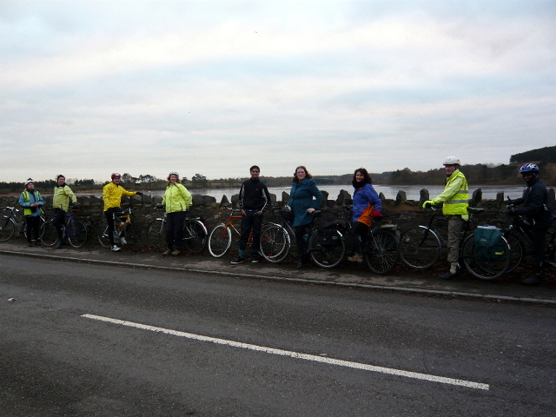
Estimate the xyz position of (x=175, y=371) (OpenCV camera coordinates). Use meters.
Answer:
(-1.01, 1.61, 4.00)

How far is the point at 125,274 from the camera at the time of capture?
8.87m

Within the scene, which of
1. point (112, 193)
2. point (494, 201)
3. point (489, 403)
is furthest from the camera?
point (112, 193)

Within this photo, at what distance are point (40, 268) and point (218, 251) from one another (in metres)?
4.23

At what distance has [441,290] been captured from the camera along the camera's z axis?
6.84 m

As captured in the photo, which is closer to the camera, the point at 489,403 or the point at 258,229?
the point at 489,403

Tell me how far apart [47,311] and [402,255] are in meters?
6.62

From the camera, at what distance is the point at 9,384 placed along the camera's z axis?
149 inches

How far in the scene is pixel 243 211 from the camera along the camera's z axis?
9523 millimetres

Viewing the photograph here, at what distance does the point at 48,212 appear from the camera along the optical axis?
1420cm

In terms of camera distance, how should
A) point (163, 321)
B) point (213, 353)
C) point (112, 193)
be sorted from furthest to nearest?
point (112, 193), point (163, 321), point (213, 353)

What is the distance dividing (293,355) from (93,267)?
7.21 metres

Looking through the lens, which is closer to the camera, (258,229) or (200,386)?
(200,386)

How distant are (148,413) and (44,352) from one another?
198 centimetres

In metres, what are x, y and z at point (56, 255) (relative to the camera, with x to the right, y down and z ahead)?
(-6.23, 1.33, 11.36)

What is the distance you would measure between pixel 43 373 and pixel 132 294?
9.86 ft

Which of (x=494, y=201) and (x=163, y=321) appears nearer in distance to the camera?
(x=163, y=321)

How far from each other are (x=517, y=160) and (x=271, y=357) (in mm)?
11225

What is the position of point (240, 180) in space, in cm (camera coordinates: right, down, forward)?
(-138, -103, 1478)

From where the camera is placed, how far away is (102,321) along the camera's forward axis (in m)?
5.53

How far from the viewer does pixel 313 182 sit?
28.6 ft

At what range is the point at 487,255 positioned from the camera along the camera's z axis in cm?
729

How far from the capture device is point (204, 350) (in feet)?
14.8
